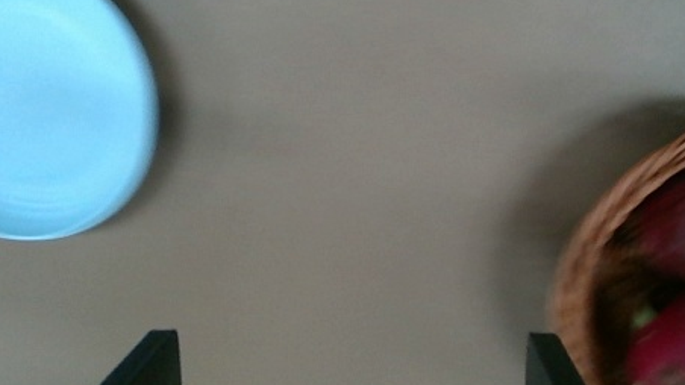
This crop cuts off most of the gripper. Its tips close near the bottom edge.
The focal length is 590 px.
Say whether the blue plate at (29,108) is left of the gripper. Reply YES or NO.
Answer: YES
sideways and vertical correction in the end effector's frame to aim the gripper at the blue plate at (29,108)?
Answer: 24.2 cm to the left, 6.6 cm up
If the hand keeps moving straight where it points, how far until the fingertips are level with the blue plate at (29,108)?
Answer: Approximately 24.9 cm
